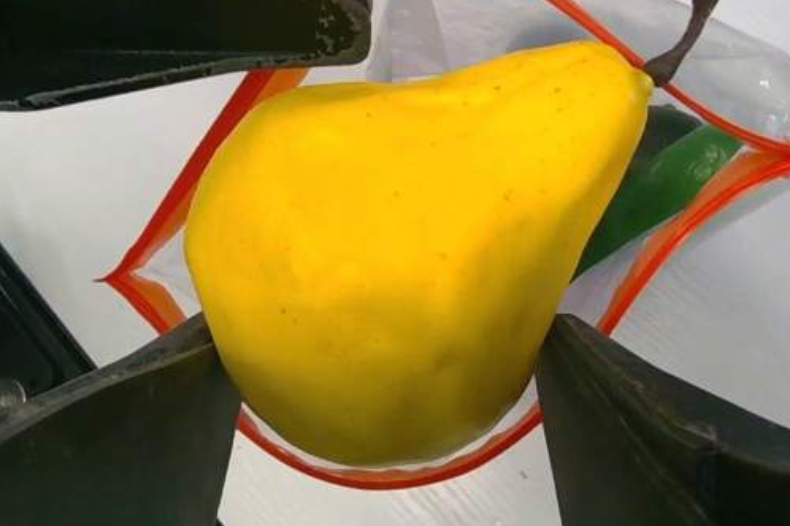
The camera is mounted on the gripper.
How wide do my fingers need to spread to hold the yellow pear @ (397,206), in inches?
About 2.5 inches
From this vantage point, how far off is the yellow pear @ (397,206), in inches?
About 4.2 inches
